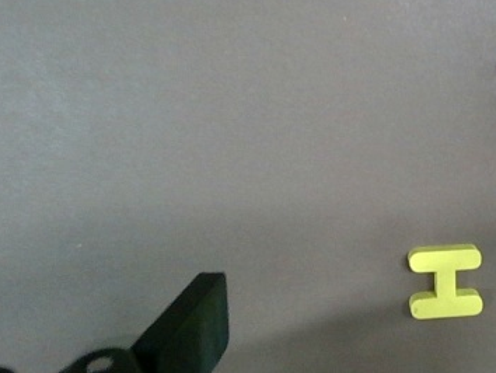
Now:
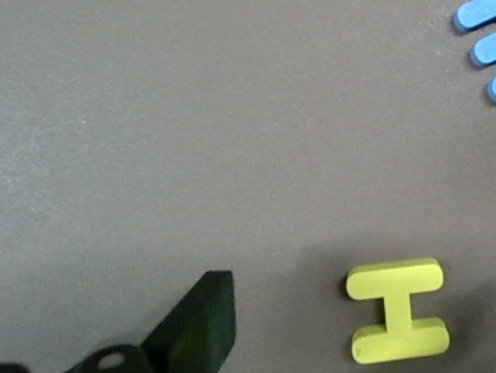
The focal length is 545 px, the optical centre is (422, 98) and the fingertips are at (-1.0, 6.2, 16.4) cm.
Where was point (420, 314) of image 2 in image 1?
[462, 285]
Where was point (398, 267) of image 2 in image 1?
[447, 250]
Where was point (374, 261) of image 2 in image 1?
[427, 242]
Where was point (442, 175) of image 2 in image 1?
[484, 182]
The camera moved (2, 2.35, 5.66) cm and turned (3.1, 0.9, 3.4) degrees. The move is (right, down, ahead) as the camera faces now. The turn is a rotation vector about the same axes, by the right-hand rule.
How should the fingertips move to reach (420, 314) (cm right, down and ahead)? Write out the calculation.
In image 1: (462, 285)
Lens distortion: small
Without the rotation = (462, 285) rotated by (-3.1, -0.9, -3.4) degrees = (466, 316)
Shift in x = 466 - 420 = 46 px
Pixels from centre = 466 - 422 = 44 px
Depth = (focal length · move right - pixels from centre · move ahead) / shift = (545 · 2 - 44 · 5.66) / 46 = (1090 - 249.04) / 46 = 840.96 / 46 = 18.3 cm
Right of the camera = (x - centre x) · depth / focal length = (420 - 422) · 18.3 / 545 = -0.1 cm
Down from the camera = (y - centre y) · depth / focal length = (314 - 98) · 18.3 / 545 = 7.3 cm
Offset = (right, down, depth) - fingertips = (-0.1, 7.3, 18.3) - (-1.0, 6.2, 16.4) = (0.9, 1.1, 1.9) cm
Between the fingers? no
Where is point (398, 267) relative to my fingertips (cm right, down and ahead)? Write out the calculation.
In image 1: (447, 250)
Lens distortion: small
Without the rotation = (447, 250) rotated by (-3.1, -0.9, -3.4) degrees = (449, 281)
Shift in x = 449 - 398 = 51 px
Pixels from centre = 449 - 422 = 27 px
Depth = (focal length · move right - pixels from centre · move ahead) / shift = (545 · 2 - 27 · 5.66) / 51 = (1090 - 152.82) / 51 = 937.18 / 51 = 18.4 cm
Right of the camera = (x - centre x) · depth / focal length = (398 - 422) · 18.4 / 545 = -0.8 cm
Down from the camera = (y - centre y) · depth / focal length = (267 - 98) · 18.4 / 545 = 5.7 cm
Offset = (right, down, depth) - fingertips = (-0.8, 5.7, 18.4) - (-1.0, 6.2, 16.4) = (0.2, -0.5, 2.0) cm
Between the fingers? no
